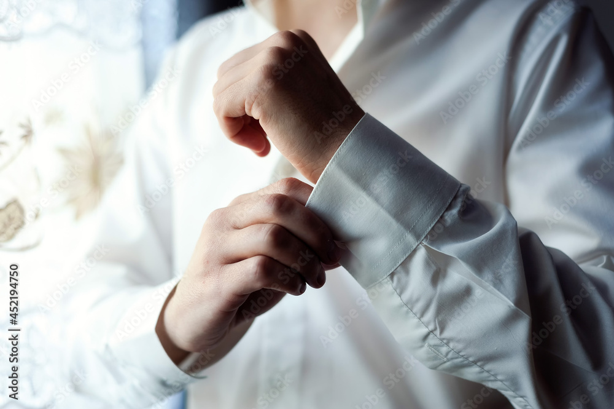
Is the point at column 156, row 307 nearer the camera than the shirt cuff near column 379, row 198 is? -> no
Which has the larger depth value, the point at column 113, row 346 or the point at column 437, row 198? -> point at column 113, row 346
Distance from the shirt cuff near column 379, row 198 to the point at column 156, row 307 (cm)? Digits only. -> 23.2
